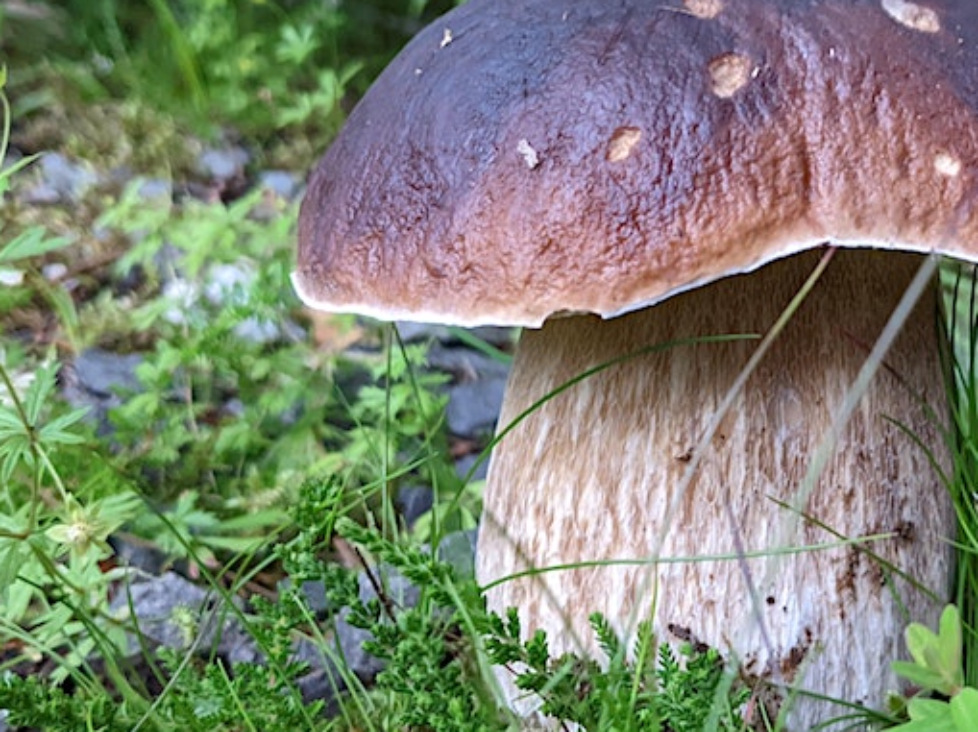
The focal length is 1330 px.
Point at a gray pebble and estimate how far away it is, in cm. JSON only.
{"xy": [179, 615], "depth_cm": 26.7}
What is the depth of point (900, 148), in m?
0.214
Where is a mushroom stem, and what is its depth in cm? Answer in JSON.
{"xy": [738, 488], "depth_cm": 25.0}
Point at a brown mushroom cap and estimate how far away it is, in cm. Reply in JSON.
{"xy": [717, 141], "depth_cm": 21.1}
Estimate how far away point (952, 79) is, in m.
0.223
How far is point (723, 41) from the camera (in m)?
0.223
